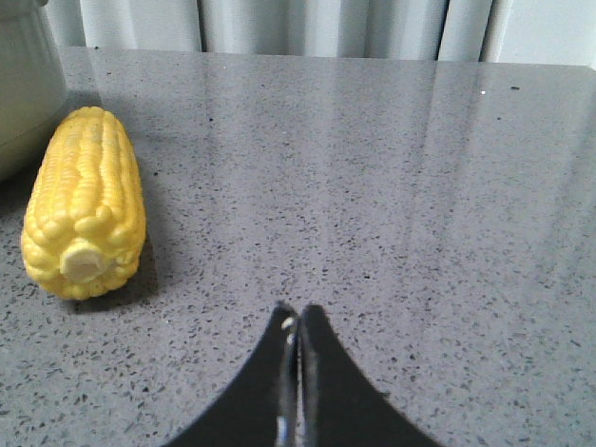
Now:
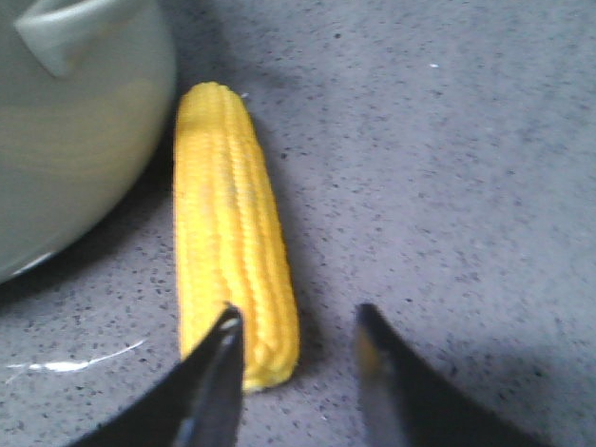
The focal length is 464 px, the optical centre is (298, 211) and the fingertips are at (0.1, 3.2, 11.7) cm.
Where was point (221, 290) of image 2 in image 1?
[71, 178]
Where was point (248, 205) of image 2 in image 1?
[111, 146]
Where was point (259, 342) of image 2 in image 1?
[102, 205]
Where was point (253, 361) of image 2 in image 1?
[92, 214]
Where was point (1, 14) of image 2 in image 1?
out of view
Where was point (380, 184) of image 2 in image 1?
[238, 185]
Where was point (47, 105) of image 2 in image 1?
out of view
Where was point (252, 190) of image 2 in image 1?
[117, 145]
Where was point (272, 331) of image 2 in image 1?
[117, 202]
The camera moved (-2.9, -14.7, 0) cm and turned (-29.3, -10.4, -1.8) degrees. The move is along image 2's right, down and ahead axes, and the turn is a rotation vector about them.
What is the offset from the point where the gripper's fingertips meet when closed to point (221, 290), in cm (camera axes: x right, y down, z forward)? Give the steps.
In image 1: (71, 178)
Lens distortion: small
Without the rotation = (71, 178) rotated by (29.3, 10.4, 1.8) degrees = (143, -89)
Parallax in y = -89 - 290 = -379 px
Pixels from centre = -89 - 211 = -300 px
Depth = (focal length · move down - pixels from centre · move ahead) / parallax = (464 · (-14.7) - (-300) · 0) / (-379) = (-6820.8 - 0) / (-379) = -6820.8 / (-379) = 18.0 cm
Right of the camera = (x - centre x) · depth / focal length = (221 - 298) · 18.0 / 464 = -3.0 cm
Down from the camera = (y - centre y) · depth / focal length = (290 - 211) · 18.0 / 464 = 3.1 cm
From the fingertips = (right, down, depth) - fingertips = (-3.0, 3.1, 18.0) - (0.1, 3.2, 11.7) = (-3.1, -0.1, 6.3) cm
Would closing now pinch that exact spot? no
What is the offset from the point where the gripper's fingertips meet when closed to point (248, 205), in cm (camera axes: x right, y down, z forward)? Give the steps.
In image 1: (111, 146)
Lens distortion: small
Without the rotation = (111, 146) rotated by (29.3, 10.4, 1.8) degrees = (180, -135)
Parallax in y = -135 - 205 = -340 px
Pixels from centre = -135 - 211 = -346 px
Depth = (focal length · move down - pixels from centre · move ahead) / parallax = (464 · (-14.7) - (-346) · 0) / (-340) = (-6820.8 - 0) / (-340) = -6820.8 / (-340) = 20.1 cm
Right of the camera = (x - centre x) · depth / focal length = (248 - 298) · 20.1 / 464 = -2.2 cm
Down from the camera = (y - centre y) · depth / focal length = (205 - 211) · 20.1 / 464 = -0.3 cm
From the fingertips = (right, down, depth) - fingertips = (-2.2, -0.3, 20.1) - (0.1, 3.2, 11.7) = (-2.3, -3.5, 8.4) cm
Would closing now pinch that exact spot? no
